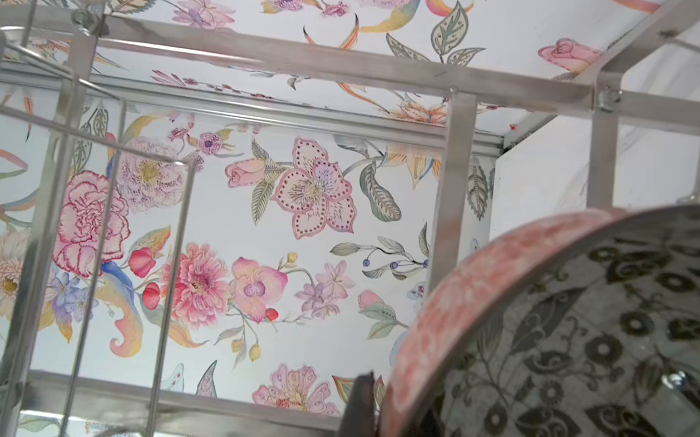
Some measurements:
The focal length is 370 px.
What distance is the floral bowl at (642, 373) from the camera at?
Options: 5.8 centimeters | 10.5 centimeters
10.5 centimeters
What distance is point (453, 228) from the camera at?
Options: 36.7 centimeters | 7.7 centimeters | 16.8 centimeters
16.8 centimeters
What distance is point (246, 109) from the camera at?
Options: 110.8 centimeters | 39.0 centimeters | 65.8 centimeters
65.8 centimeters
